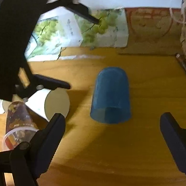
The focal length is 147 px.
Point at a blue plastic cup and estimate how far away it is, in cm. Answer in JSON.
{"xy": [111, 95], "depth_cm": 24.6}
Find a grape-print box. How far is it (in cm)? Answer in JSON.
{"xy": [86, 31], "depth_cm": 45.2}
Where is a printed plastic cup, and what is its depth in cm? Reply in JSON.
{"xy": [19, 127], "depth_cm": 19.8}
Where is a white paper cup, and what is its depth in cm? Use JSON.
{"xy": [50, 101], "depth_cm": 25.8}
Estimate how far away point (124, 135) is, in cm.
24.6
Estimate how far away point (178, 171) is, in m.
0.182
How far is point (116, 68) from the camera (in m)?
0.292
